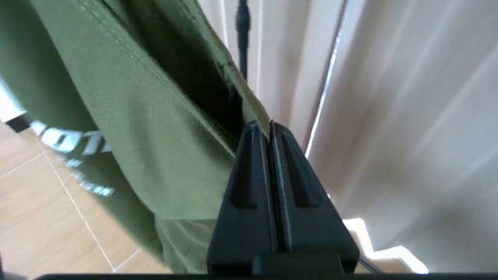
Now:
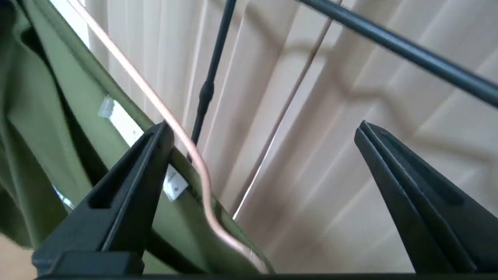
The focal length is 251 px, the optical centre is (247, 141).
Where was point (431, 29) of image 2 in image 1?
out of view
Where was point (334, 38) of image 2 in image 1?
out of view
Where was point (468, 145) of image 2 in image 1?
out of view
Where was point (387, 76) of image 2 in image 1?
out of view
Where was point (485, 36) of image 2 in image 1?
out of view
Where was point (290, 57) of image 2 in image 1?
out of view
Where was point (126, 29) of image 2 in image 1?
out of view
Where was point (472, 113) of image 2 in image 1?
out of view
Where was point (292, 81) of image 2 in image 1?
out of view
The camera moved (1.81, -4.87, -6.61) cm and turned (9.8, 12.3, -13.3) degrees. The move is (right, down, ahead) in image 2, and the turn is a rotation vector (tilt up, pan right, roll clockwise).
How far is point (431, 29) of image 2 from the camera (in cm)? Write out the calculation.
Same point in image 1: out of view, so can't triangulate
Depth ≈ 42.4 cm
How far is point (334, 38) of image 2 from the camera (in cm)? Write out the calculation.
Same point in image 1: out of view, so can't triangulate
Depth ≈ 52.0 cm
